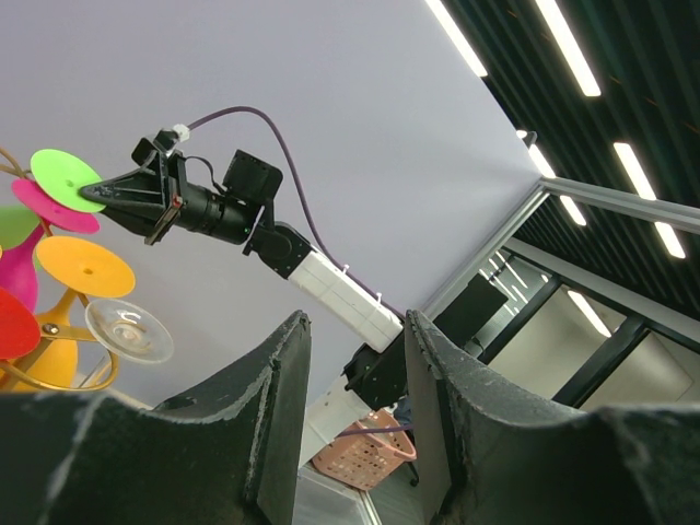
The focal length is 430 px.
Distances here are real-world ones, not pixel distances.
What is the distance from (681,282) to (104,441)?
430.3 centimetres

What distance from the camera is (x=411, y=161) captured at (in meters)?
0.888

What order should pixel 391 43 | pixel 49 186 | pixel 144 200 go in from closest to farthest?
pixel 49 186 < pixel 144 200 < pixel 391 43

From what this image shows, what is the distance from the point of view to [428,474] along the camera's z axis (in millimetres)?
94

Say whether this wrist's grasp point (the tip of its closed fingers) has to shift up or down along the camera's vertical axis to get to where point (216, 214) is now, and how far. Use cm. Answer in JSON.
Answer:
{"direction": "up", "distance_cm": 8.0}

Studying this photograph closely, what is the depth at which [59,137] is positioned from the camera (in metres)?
0.676

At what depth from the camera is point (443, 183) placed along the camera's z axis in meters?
0.932

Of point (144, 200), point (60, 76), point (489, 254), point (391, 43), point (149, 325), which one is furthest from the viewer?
point (489, 254)

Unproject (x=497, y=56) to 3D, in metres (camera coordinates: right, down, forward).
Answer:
(0.961, -1.404, 2.877)

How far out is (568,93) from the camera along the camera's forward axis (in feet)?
8.623

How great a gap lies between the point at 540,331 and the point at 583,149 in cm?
204.6

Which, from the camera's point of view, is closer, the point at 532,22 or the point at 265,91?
the point at 265,91

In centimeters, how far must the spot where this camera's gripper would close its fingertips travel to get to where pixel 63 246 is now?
30.9

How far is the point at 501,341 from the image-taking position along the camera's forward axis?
4.453m

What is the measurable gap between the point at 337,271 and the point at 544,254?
466.0cm

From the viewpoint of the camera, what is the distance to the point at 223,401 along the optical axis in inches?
2.85

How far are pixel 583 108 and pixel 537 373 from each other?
2.612 meters

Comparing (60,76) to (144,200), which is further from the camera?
(60,76)

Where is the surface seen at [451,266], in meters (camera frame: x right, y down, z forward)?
(0.228, 0.008, 1.021)

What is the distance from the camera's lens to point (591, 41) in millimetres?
2197

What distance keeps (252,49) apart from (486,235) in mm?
647

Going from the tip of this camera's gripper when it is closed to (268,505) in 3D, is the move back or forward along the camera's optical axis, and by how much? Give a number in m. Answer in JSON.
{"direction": "back", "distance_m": 0.071}

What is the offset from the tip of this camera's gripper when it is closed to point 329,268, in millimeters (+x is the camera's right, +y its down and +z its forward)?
(-36, -12, 436)

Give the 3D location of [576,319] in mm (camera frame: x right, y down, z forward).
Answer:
(2209, 566, 4233)

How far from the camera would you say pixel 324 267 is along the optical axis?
583 millimetres

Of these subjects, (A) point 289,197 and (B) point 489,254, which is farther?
(B) point 489,254

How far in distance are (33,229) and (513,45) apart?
9.668 feet
